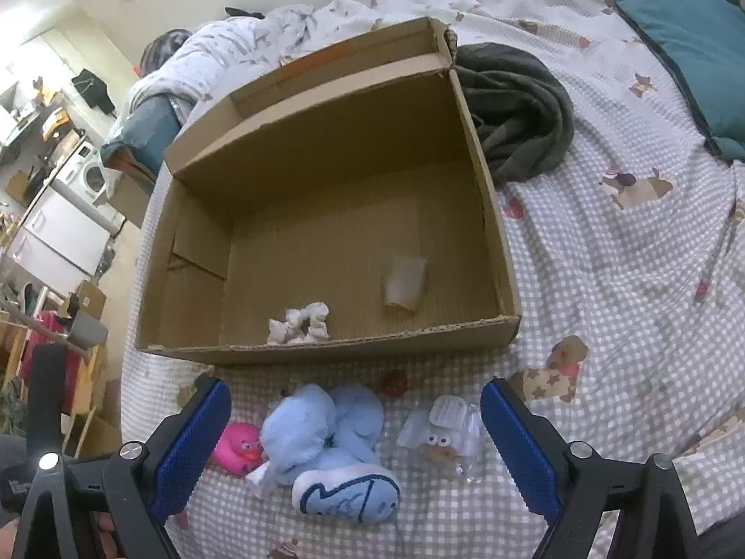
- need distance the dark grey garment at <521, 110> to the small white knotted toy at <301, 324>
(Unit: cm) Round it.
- 28 centimeters
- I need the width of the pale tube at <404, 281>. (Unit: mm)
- 31 millimeters
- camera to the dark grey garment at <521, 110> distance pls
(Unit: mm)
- 245 millimeters
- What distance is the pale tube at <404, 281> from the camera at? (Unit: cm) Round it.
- 24 centimeters
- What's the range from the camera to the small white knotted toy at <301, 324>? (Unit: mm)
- 267 millimeters
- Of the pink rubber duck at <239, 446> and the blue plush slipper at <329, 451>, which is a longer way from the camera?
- The pink rubber duck
